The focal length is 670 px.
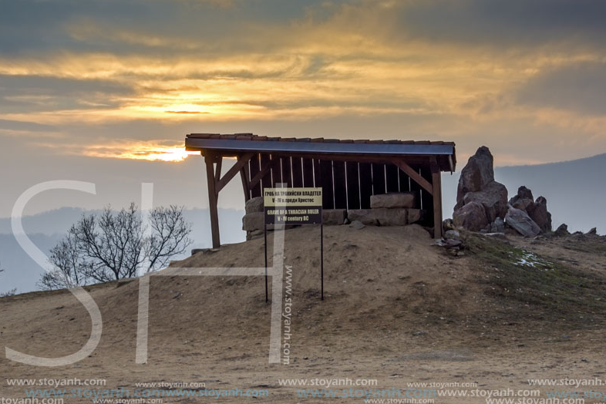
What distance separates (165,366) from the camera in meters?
14.0

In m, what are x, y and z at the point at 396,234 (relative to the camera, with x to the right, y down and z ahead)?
(2.96, 1.03, 21.27)

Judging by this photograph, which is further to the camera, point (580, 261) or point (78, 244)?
point (78, 244)

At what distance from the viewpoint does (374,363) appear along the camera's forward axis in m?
13.4

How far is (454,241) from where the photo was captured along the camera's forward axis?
21.0 m

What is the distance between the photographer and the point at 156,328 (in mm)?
18133

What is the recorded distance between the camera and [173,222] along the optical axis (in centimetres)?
4397

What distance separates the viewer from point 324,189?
76.5ft

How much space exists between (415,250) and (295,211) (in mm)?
3954

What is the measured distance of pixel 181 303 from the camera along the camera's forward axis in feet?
64.0

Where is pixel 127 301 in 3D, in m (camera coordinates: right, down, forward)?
(-5.34, 3.04, 20.67)

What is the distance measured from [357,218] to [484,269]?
4482mm

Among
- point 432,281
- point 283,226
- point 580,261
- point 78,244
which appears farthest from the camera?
point 78,244

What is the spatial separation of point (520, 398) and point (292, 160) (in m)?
15.2

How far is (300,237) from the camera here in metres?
21.5

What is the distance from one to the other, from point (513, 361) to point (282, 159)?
13024 millimetres

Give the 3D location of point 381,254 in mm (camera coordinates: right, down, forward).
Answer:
(2304, 1531, 19836)

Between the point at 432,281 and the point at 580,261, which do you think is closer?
the point at 432,281

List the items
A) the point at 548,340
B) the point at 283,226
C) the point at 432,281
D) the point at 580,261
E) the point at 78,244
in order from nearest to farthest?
the point at 548,340, the point at 432,281, the point at 283,226, the point at 580,261, the point at 78,244

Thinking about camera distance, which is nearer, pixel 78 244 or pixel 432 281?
pixel 432 281

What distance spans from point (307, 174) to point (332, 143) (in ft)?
7.48

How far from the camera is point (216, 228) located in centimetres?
2347

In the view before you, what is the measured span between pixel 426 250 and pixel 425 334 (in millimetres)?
5018
